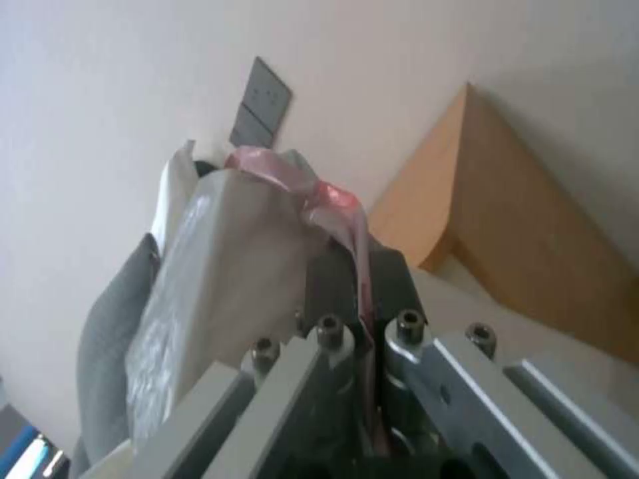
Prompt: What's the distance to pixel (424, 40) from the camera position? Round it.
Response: 51 centimeters

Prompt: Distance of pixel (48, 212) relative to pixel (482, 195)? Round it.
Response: 143 centimeters

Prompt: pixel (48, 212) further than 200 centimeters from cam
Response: no

